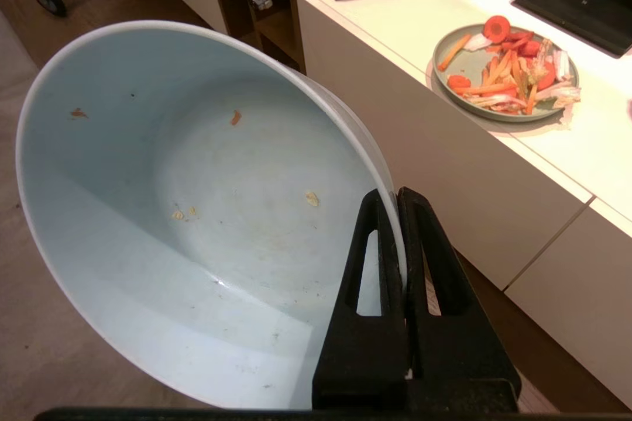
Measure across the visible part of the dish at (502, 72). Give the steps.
Real size ≈ 20.2 cm
Edge pixels: (439, 42), (570, 104)
Size in pixels = sqrt((570 - 439)^2 + (104 - 42)^2) = 145 px
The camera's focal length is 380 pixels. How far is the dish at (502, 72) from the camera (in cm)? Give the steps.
Distance from the camera = focal length * real size / size in pixels = 380 * 20.2 / 145 = 52.9 cm
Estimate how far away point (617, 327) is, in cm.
51.1
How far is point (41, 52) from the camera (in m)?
1.22
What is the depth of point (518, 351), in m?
0.75
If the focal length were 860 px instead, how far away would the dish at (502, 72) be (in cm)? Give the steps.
Distance from the camera = focal length * real size / size in pixels = 860 * 20.2 / 145 = 119.8 cm
